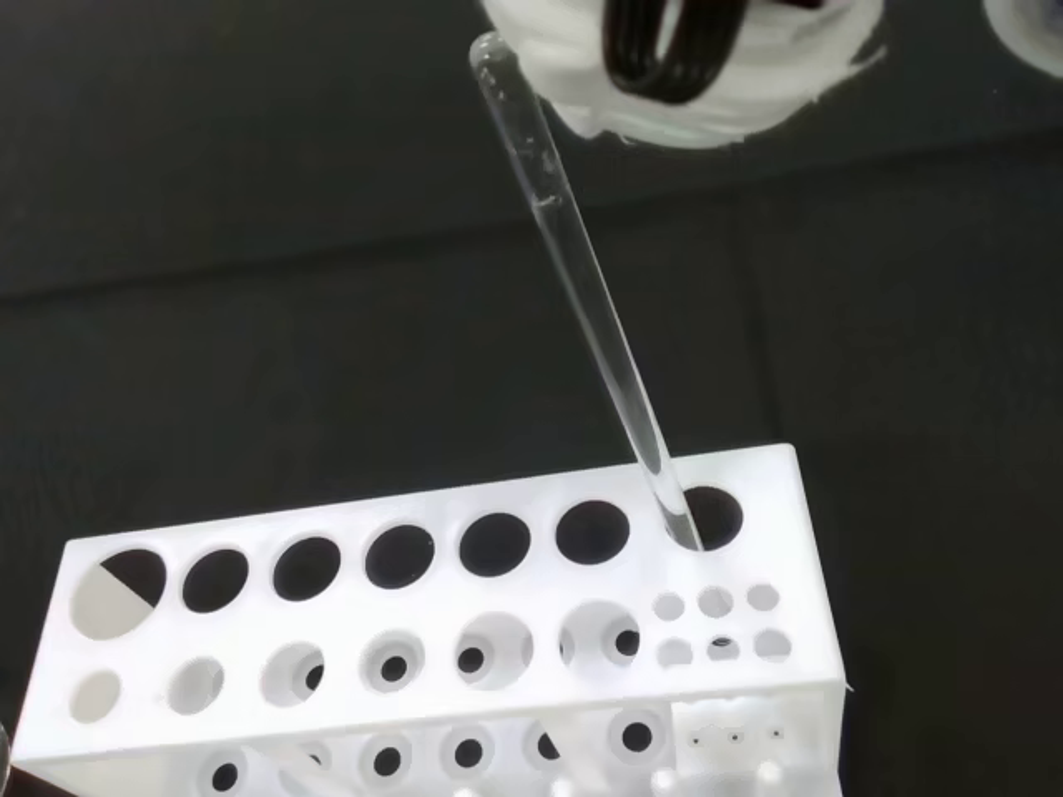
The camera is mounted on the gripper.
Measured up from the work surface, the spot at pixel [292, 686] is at 8 centimetres.
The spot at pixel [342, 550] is 9 centimetres above the work surface.
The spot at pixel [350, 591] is 9 centimetres above the work surface.
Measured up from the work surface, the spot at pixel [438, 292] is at 0 centimetres.
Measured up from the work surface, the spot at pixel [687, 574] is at 9 centimetres.
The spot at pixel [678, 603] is 9 centimetres above the work surface.
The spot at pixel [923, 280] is 0 centimetres above the work surface.
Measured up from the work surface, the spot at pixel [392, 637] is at 9 centimetres.
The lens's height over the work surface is 35 centimetres.
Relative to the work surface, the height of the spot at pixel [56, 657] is 9 centimetres.
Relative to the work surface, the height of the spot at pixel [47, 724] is 9 centimetres.
